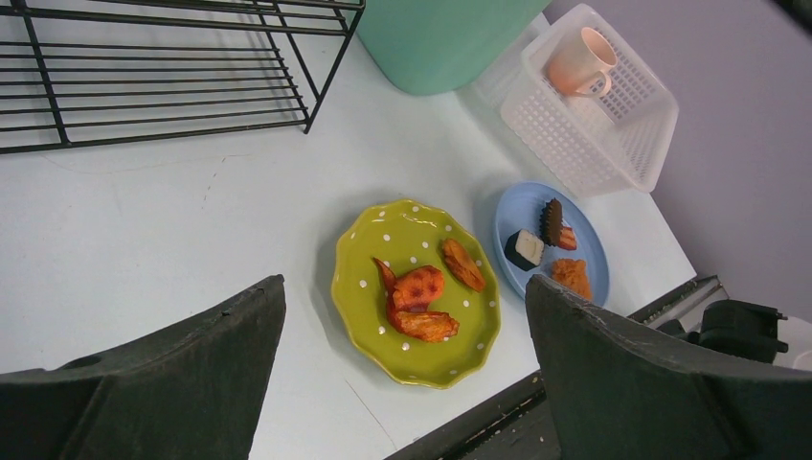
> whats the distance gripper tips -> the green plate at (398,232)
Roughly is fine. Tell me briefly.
About 0.30 metres straight-line.
